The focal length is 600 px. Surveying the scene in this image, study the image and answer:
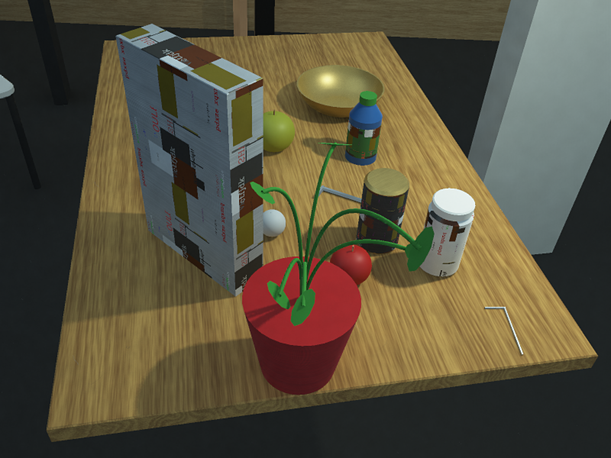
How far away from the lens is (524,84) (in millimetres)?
1789

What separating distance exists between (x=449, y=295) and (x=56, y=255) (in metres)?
1.738

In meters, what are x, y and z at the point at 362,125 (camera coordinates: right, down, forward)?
(0.100, -0.181, 1.052)

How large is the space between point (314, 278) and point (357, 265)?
0.142m

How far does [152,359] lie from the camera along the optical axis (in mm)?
765

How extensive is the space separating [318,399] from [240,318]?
15.6cm

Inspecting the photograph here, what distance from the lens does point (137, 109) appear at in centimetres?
78.5

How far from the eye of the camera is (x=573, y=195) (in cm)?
214.5

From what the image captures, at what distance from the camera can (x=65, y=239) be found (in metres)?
2.268

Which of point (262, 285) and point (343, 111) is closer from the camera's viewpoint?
point (262, 285)

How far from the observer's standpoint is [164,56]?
2.291 ft

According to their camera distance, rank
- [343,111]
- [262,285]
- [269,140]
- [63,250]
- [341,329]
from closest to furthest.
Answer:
[341,329]
[262,285]
[269,140]
[343,111]
[63,250]

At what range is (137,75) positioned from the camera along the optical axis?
745 millimetres

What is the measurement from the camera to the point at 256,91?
0.673m

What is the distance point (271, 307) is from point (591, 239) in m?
2.101

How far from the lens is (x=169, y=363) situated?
29.99 inches

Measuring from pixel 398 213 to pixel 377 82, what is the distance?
1.558ft

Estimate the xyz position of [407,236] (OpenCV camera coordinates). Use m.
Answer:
(0.077, 0.005, 0.456)

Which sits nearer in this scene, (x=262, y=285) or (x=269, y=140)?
(x=262, y=285)

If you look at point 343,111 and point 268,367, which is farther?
point 343,111

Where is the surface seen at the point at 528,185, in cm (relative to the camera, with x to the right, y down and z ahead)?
(77.0, -14.9, 207.2)

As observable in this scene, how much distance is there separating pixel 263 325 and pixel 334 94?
2.482 ft

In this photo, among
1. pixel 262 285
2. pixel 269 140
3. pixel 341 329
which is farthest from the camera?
pixel 269 140
